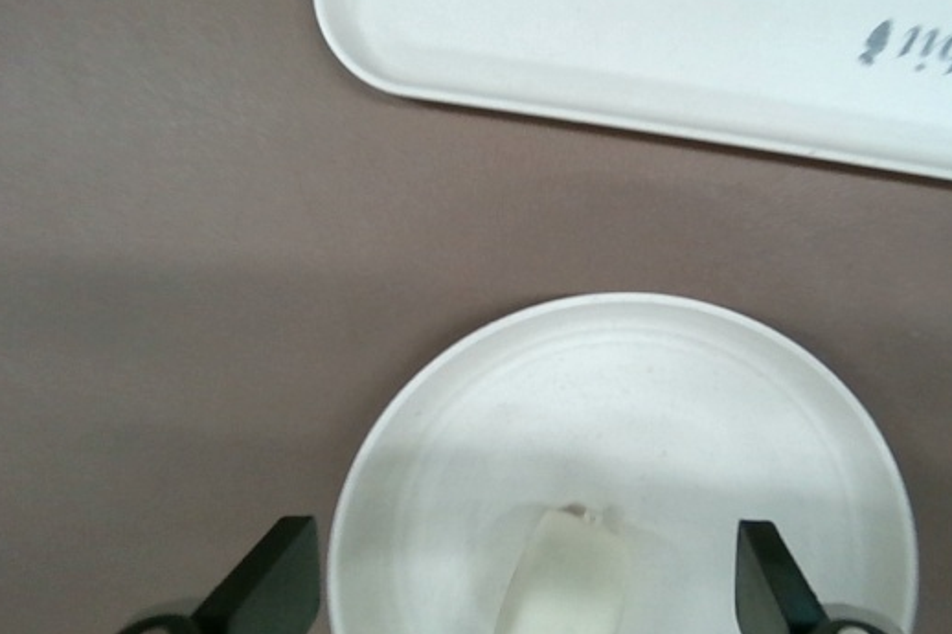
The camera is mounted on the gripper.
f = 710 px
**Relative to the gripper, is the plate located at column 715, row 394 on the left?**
nope

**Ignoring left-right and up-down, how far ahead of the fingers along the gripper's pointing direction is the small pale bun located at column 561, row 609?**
7.1 cm

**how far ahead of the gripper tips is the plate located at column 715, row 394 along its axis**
9.6 cm

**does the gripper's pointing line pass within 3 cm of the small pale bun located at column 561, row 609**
nope

